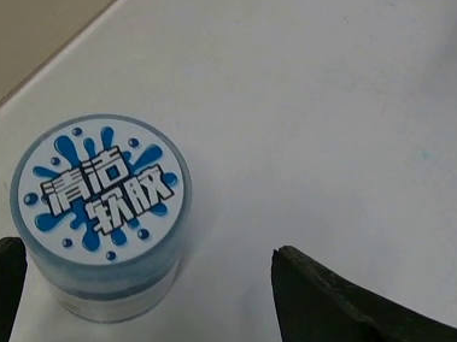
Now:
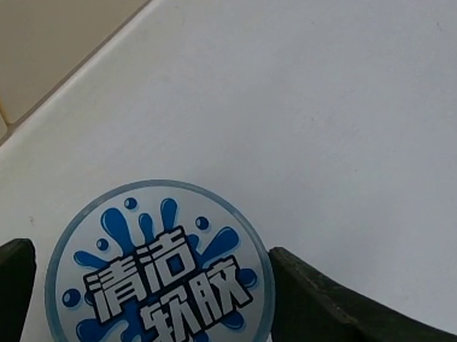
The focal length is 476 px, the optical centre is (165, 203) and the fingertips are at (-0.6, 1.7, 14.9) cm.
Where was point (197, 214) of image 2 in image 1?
[129, 137]
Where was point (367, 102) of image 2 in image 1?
[288, 80]
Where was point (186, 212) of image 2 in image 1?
[121, 136]
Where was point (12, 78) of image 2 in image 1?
out of view
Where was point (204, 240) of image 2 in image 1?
[135, 154]
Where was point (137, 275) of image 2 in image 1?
[82, 181]
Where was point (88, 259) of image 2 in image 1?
[44, 172]
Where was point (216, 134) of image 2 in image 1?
[163, 111]
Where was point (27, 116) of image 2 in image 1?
[0, 104]
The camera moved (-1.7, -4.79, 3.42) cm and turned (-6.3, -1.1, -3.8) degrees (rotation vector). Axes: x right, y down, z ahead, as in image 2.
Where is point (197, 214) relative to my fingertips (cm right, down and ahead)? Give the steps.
Match in image 1: (129, 137)
Lens distortion: small
Corrected for the turn = (129, 137) rotated by (6.3, 1.1, 3.8) degrees = (144, 81)
Shift in y = 81 − 214 = -133 px
Pixels from centre = 81 − 203 = -122 px
Depth = (focal length × move down − pixels from centre × move ahead) ÷ shift = (476 × (-4.79) − (-122) × 3.42) ÷ (-133) = (-2280.04 − (-417.24)) ÷ (-133) = -1862.8 ÷ (-133) = 14.0 cm
Right of the camera = (x − centre x) × depth ÷ focal length = (197 − 165) × 14.0 ÷ 476 = 0.9 cm
Down from the camera = (y − centre y) × depth ÷ focal length = (214 − 203) × 14.0 ÷ 476 = 0.3 cm
From the fingertips = (right, down, depth) − fingertips = (0.9, 0.3, 14.0) − (-0.6, 1.7, 14.9) = (1.5, -1.4, -0.9) cm
Between the fingers? maybe
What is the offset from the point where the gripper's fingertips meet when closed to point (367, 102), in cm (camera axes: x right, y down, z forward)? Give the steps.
Match in image 1: (288, 80)
Lens distortion: small
Corrected for the turn = (288, 80) rotated by (6.3, 1.1, 3.8) degrees = (312, 31)
Shift in y = 31 − 102 = -71 px
Pixels from centre = 31 − 203 = -172 px
Depth = (focal length × move down − pixels from centre × move ahead) ÷ shift = (476 × (-4.79) − (-172) × 3.42) ÷ (-71) = (-2280.04 − (-588.24)) ÷ (-71) = -1691.8 ÷ (-71) = 23.8 cm
Right of the camera = (x − centre x) × depth ÷ focal length = (367 − 165) × 23.8 ÷ 476 = 10.1 cm
Down from the camera = (y − centre y) × depth ÷ focal length = (102 − 203) × 23.8 ÷ 476 = -5.1 cm
From the fingertips = (right, down, depth) − fingertips = (10.1, -5.1, 23.8) − (-0.6, 1.7, 14.9) = (10.7, -6.8, 8.9) cm
Between the fingers? no
